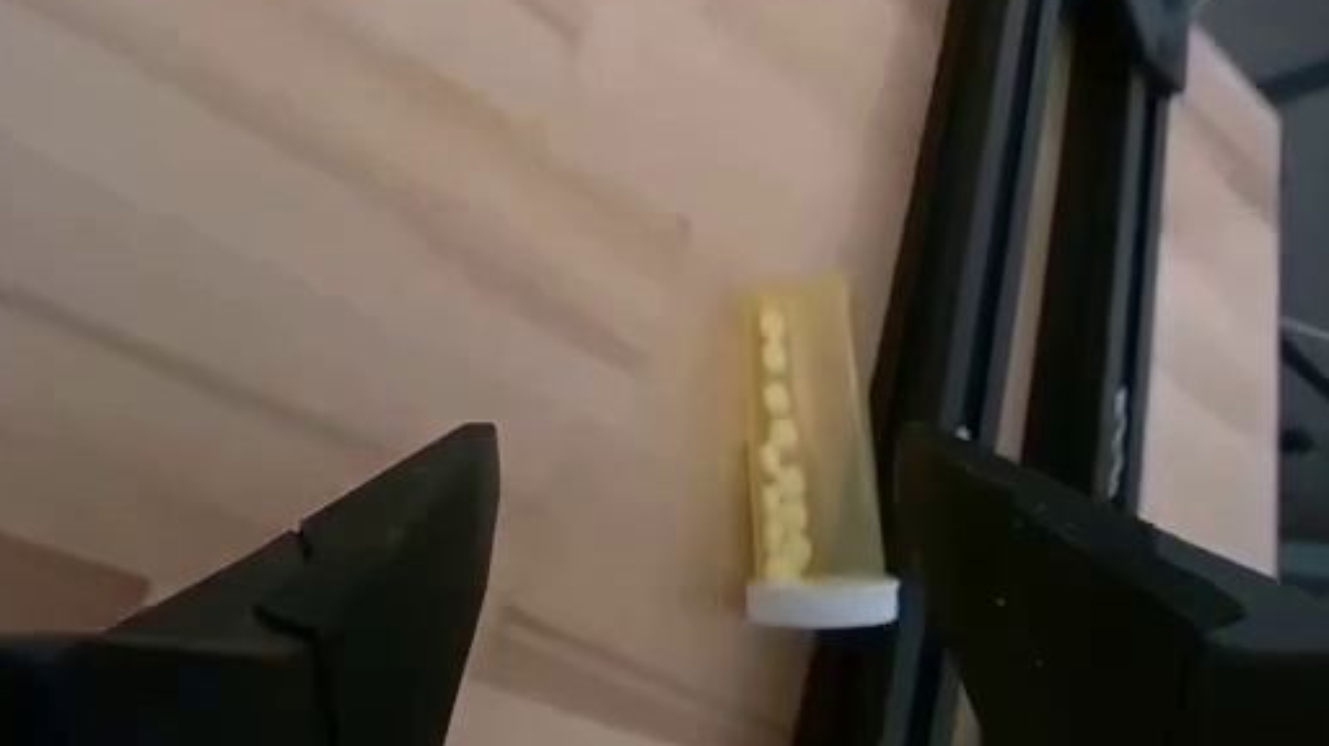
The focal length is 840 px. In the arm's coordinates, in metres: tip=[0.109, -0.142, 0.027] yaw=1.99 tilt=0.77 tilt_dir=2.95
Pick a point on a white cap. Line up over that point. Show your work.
White cap: at (838, 602)
Where the gripper would land: (565, 465)
Offset right in the image: about 0.049 m
Offset up in the image: about -0.024 m
Image right, in the arm's axes = (cos(yaw), sin(yaw)) = (cos(1.99), sin(1.99)) = (-0.407, 0.913)
Image up, in the arm's axes = (-sin(yaw), cos(yaw)) = (-0.913, -0.407)
Move = offset right * image right + offset up * image up = 0.049 * (-0.407, 0.913) + (-0.024) * (-0.913, -0.407) = (0.002, 0.055) m
Goal = tip + move = (0.109, -0.142) + (0.002, 0.055) = (0.111, -0.087) m
Length of the move = sqrt(0.002^2 + 0.055^2) = 0.055 m
Lined up already (within 0.02 m)? 0.055 >= 0.02, so no
